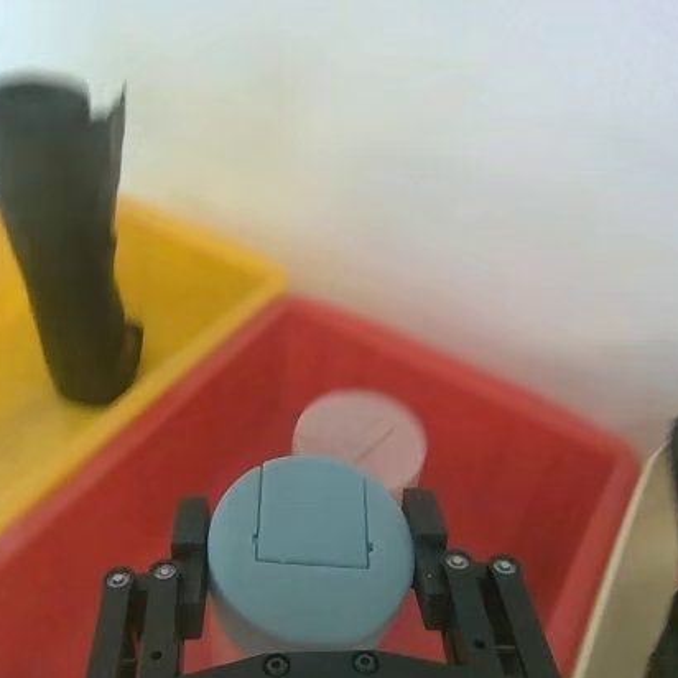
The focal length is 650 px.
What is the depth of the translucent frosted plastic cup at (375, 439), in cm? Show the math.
True span ~ 4.8 cm
Opposite edges: (304, 408), (423, 460)
Span in pixels = sqrt((423 - 304)**2 + (460 - 408)**2) = 130 px
Depth = focal length * true span / span in pixels = 650 * 4.8 / 130 = 24.0 cm
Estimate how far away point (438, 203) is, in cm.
29.7
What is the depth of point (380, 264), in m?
0.34
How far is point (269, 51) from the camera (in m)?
0.31
